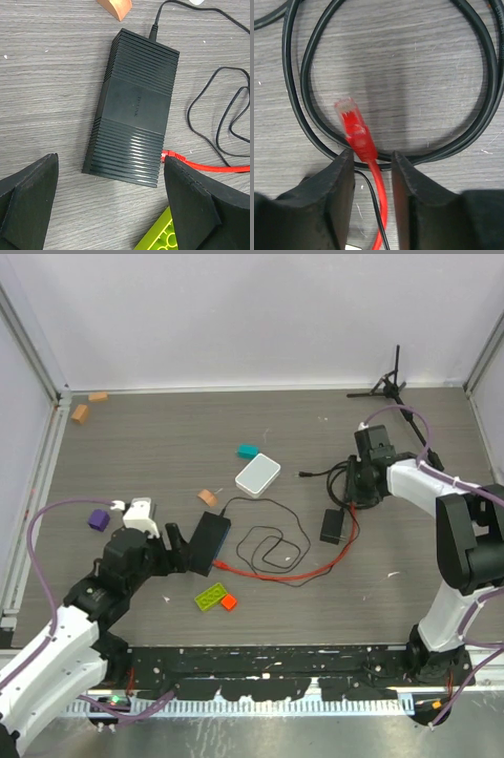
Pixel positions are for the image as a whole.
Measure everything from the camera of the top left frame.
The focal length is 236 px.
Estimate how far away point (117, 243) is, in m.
0.222
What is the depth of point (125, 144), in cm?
20.7
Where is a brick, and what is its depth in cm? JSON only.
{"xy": [159, 244], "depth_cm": 21.4}
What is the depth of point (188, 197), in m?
0.101
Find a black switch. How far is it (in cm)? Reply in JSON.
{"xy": [134, 108], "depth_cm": 21.3}
